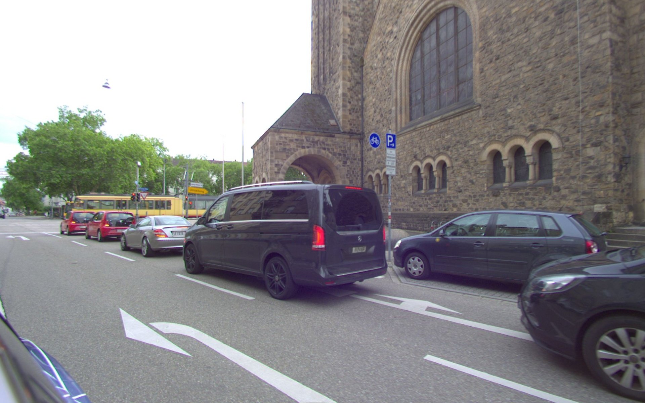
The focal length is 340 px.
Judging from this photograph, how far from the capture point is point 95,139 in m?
64.7

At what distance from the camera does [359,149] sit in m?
25.3

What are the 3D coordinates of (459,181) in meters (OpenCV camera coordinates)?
(6.81, -0.89, 16.12)

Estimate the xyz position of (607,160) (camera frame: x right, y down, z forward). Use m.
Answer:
(9.01, -1.21, 10.40)

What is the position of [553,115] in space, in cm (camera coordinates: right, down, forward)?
(842, -296, 1199)

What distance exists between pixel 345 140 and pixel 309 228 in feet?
67.8

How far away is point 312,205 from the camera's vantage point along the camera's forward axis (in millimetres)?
5003

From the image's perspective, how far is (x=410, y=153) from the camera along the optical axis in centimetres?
1981

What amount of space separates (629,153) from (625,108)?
1382mm

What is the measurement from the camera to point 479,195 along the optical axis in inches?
588

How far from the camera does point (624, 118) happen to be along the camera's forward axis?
10.5m

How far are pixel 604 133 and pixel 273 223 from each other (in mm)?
11136

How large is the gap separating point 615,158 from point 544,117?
2.77 meters

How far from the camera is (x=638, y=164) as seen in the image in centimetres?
1052

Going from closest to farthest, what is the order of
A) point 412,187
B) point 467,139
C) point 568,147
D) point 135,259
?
point 135,259
point 568,147
point 467,139
point 412,187

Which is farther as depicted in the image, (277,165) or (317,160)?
(317,160)

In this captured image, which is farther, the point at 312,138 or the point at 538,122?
the point at 312,138

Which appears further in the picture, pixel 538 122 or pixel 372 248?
pixel 538 122

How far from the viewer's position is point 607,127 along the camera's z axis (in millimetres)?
10384

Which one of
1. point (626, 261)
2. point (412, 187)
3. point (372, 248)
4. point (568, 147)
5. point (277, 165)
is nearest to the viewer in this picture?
point (626, 261)

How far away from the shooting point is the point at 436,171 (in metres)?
17.6

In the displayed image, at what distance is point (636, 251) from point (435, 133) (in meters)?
15.2

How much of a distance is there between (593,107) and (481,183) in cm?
492
